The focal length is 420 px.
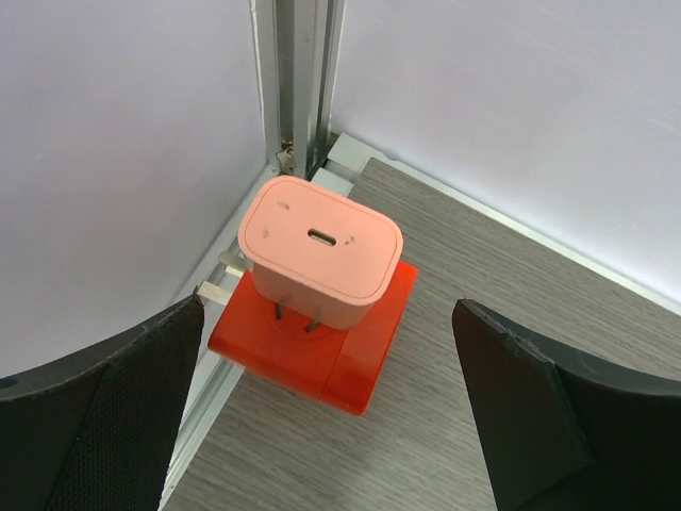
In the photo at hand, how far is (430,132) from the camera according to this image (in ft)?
0.71

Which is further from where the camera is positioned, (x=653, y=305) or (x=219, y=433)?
(x=653, y=305)

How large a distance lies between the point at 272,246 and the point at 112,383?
4.8cm

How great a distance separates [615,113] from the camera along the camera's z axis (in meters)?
0.16

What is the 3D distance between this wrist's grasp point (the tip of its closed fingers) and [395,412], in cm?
8.0

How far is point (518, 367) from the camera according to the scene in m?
0.10

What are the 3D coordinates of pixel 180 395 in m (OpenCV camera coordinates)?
(-0.049, 0.042, 0.127)

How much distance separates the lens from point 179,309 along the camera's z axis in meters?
0.13

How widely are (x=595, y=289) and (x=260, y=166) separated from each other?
210 mm

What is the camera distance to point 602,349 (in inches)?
8.69

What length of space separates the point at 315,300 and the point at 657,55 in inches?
5.40

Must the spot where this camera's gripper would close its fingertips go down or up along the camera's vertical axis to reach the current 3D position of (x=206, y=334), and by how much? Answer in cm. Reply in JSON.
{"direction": "down", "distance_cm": 1.9}

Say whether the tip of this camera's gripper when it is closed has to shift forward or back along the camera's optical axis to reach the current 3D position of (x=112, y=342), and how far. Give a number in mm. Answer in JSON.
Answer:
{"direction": "back", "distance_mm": 46}

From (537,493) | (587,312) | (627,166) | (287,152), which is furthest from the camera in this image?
(287,152)

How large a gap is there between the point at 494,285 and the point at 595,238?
59 mm

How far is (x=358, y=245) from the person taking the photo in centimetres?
11.4

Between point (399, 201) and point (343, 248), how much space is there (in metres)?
0.13

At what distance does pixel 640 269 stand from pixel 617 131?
0.10 meters

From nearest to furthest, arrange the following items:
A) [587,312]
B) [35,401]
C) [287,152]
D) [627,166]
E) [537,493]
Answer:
[35,401]
[537,493]
[627,166]
[587,312]
[287,152]

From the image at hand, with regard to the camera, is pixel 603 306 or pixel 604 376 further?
pixel 603 306

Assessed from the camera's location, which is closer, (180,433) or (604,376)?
(604,376)

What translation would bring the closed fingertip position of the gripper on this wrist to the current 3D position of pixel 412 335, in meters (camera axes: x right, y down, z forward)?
(0.039, 0.022, 0.064)

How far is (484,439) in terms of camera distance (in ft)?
0.41

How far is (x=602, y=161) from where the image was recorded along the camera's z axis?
0.587 ft

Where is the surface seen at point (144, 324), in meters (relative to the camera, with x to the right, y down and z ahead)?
(-0.055, 0.019, 0.117)

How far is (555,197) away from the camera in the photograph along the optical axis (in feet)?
0.69

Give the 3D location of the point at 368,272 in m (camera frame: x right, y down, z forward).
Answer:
(0.007, 0.004, 0.111)
